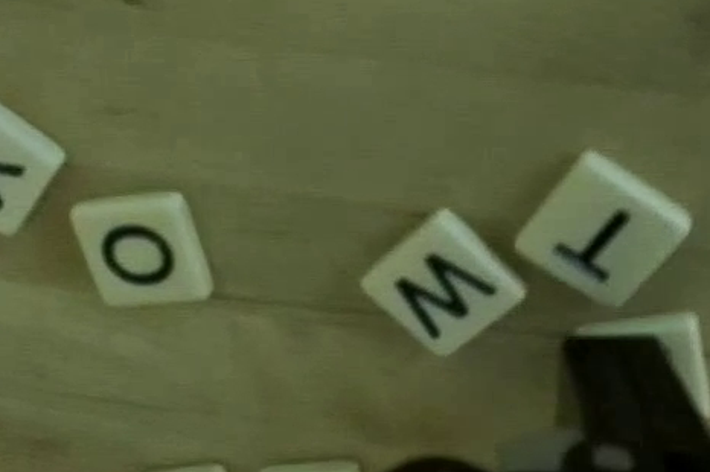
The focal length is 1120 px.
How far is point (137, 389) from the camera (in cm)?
19.7
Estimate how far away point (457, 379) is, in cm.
18.4
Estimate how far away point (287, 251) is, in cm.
17.6
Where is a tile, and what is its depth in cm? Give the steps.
Location: (602, 235)
Opposite edges: (565, 284), (644, 179)
Span in the image = sqrt((644 - 565)^2 + (284 - 179)^2) = 131 px
True span: about 1.9 cm
Distance from the camera = focal length * true span / span in the image = 1120 * 1.9 / 131 = 16.2 cm
